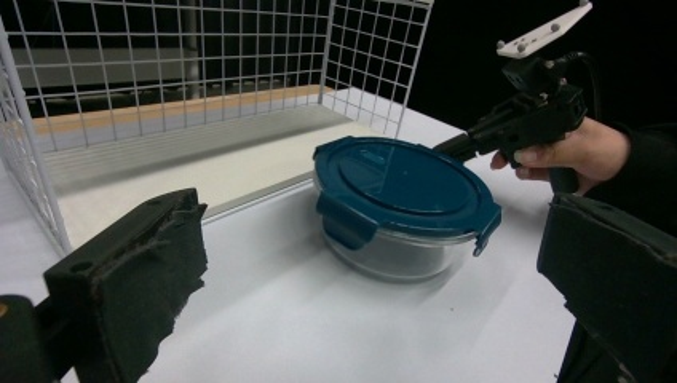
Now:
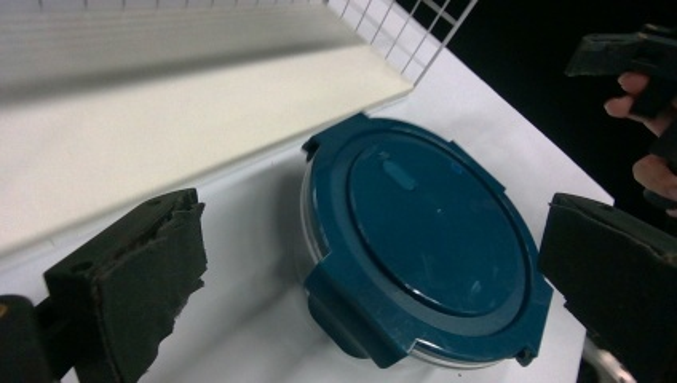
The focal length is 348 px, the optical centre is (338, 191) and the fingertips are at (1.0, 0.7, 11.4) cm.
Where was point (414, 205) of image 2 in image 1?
[386, 170]
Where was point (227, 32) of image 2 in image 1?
[251, 129]
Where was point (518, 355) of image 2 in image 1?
[474, 233]
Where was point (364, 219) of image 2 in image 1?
[352, 178]
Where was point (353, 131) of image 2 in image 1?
[342, 143]
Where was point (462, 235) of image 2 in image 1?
[425, 181]
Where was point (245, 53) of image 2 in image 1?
[264, 137]
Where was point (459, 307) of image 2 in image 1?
[422, 209]
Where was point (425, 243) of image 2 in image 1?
[396, 185]
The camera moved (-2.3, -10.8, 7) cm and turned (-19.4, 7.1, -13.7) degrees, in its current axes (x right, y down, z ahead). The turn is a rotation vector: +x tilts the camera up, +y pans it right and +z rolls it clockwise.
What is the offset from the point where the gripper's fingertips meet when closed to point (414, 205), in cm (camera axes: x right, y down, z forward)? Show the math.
In image 1: (386, 170)
Lens distortion: small
Without the rotation = (386, 170) rotated by (19.4, -7.1, 13.7) degrees = (363, 54)
Shift in y = 54 − 205 = -151 px
Pixels from centre = 54 − 191 = -137 px
Depth = (focal length × move down − pixels from centre × move ahead) / shift = (348 × (-10.8) − (-137) × 7) / (-151) = (-3758.4 − (-959)) / (-151) = -2799.4 / (-151) = 18.5 cm
Right of the camera = (x − centre x) × depth / focal length = (414 − 338) × 18.5 / 348 = 4.0 cm
Down from the camera = (y − centre y) × depth / focal length = (205 − 191) × 18.5 / 348 = 0.7 cm
Offset = (right, down, depth) − fingertips = (4.0, 0.7, 18.5) − (1.0, 0.7, 11.4) = (3.0, 0.0, 7.1) cm
Would closing now pinch that exact spot? no
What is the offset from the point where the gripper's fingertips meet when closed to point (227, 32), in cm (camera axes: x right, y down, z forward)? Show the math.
In image 1: (251, 129)
Lens distortion: small
Without the rotation = (251, 129) rotated by (19.4, -7.1, 13.7) degrees = (224, -40)
Shift in y = -40 − 32 = -72 px
Pixels from centre = -40 − 191 = -231 px
Depth = (focal length × move down − pixels from centre × move ahead) / shift = (348 × (-10.8) − (-231) × 7) / (-72) = (-3758.4 − (-1617)) / (-72) = -2141.4 / (-72) = 29.7 cm
Right of the camera ≈ -9.6 cm
Down from the camera ≈ -13.7 cm
Offset = (right, down, depth) − fingertips = (-9.6, -13.7, 29.7) − (1.0, 0.7, 11.4) = (-10.6, -14.4, 18.3) cm
Would closing now pinch that exact spot? no
